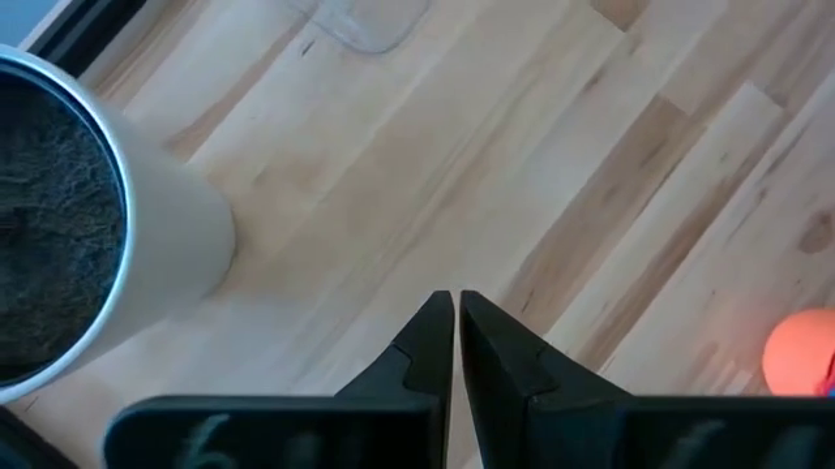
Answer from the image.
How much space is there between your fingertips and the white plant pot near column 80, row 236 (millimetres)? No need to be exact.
161mm
